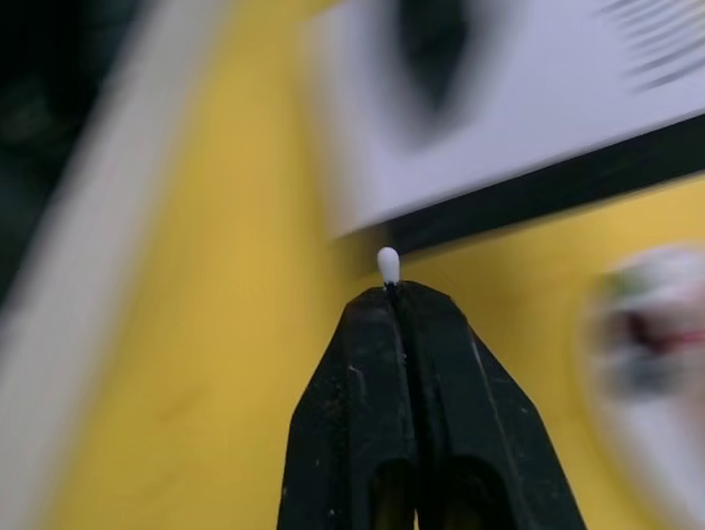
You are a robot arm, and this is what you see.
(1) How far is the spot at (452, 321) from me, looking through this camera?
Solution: Around 7.8 cm.
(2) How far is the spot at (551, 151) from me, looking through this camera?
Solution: Around 11.1 cm.
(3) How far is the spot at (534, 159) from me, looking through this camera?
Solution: Around 11.2 cm.
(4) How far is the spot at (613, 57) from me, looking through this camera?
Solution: Around 11.1 cm.
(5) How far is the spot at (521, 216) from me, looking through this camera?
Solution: Around 11.3 cm.
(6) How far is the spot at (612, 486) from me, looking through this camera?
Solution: Around 17.5 cm.
